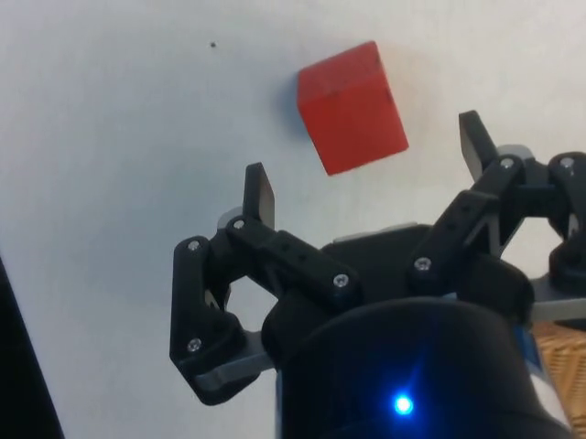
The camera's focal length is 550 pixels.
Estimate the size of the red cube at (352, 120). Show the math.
Physical span ~ 6.6 cm
Edges: (330, 57), (367, 162)
Apparent span = sqrt((367 - 330)**2 + (162 - 57)**2) = 111 px
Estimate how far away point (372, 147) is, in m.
0.303
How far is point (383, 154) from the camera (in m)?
0.305
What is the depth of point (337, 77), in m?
0.297
